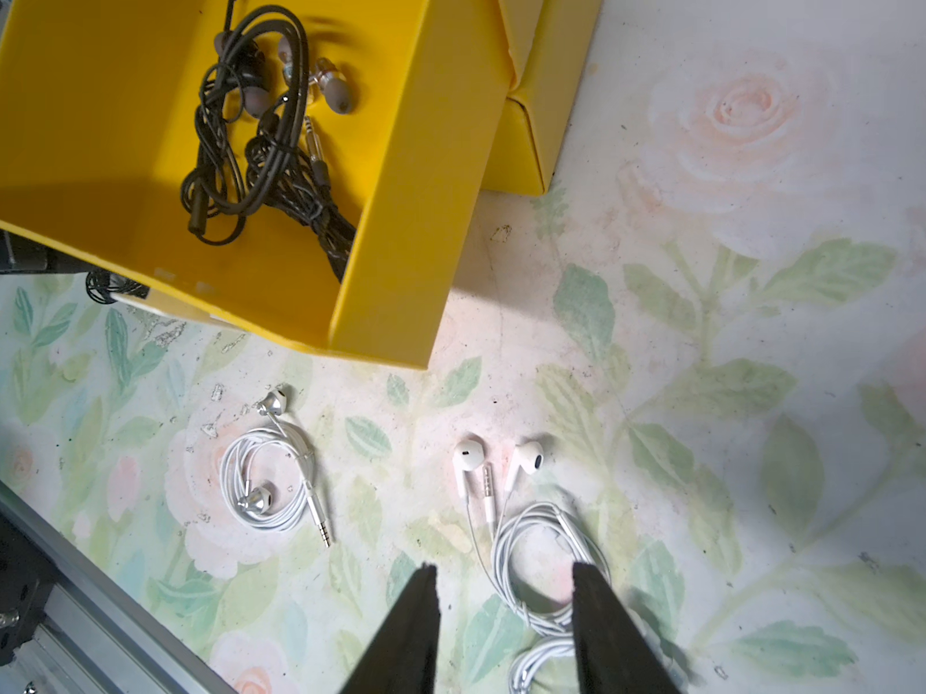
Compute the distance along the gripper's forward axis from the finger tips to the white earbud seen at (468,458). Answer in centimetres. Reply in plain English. To be level with the white earbud seen at (468,458), the gripper must still advance 10.8 cm.
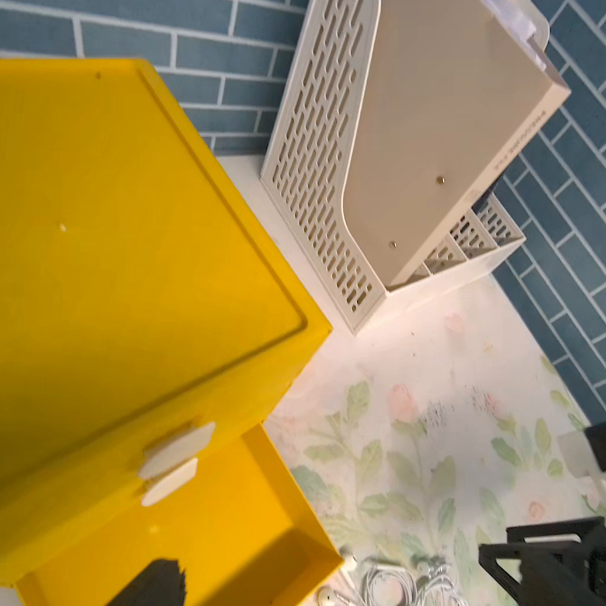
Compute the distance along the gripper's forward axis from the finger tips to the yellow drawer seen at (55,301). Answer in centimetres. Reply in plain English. To be level with the yellow drawer seen at (55,301), the gripper must still advance 9.3 cm.
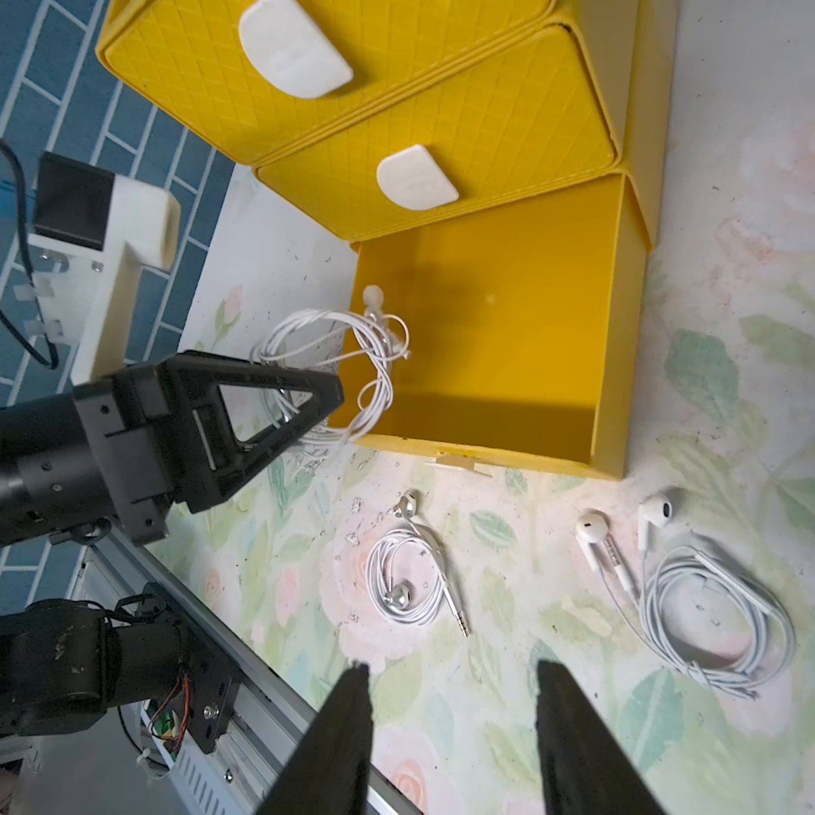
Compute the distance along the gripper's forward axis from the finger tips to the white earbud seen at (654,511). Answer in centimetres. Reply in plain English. To be level with the white earbud seen at (654,511), the gripper must still advance 13.2 cm.
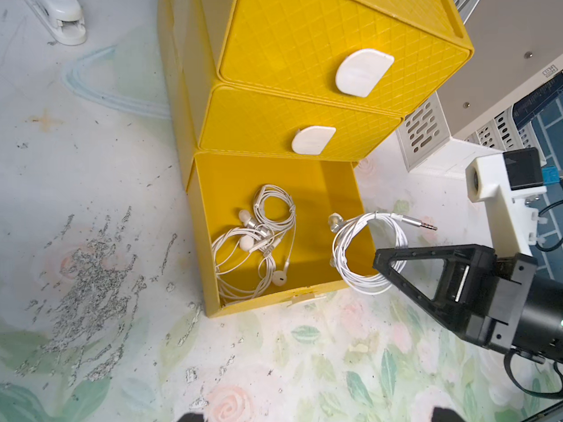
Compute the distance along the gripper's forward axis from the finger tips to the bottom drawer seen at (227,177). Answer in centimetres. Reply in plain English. To be level with the bottom drawer seen at (227,177), the gripper must still advance 27.3 cm.
